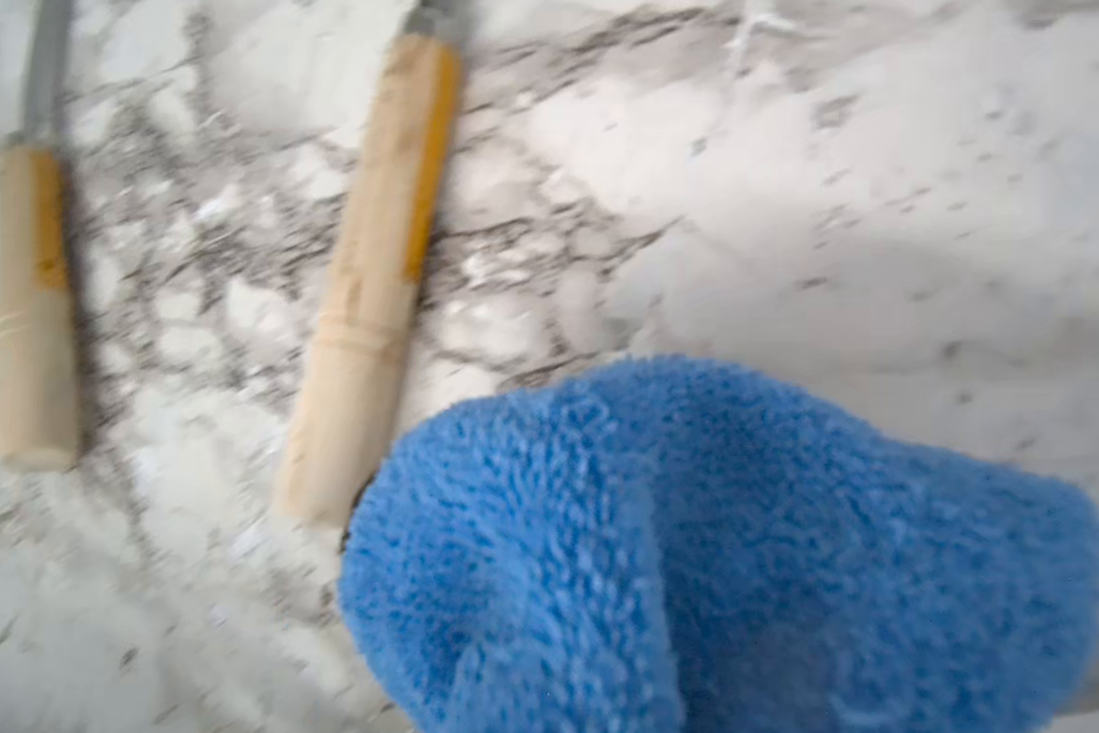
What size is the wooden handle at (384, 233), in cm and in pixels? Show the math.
Physical size ≈ 12.7 cm
Endpoints: (321, 523), (428, 34)
Apparent size = √((428 − 321)² + (523 − 34)²) = 501 px
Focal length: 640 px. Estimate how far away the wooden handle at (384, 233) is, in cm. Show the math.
Depth = focal length × physical size ÷ apparent size = 640 × 12.7 ÷ 501 = 16.2 cm
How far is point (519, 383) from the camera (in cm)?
16.9
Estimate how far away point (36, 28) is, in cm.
28.9
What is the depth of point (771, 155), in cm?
15.1
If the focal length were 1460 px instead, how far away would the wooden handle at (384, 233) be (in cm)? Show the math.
Depth = focal length × physical size ÷ apparent size = 1460 × 12.7 ÷ 501 = 37.0 cm
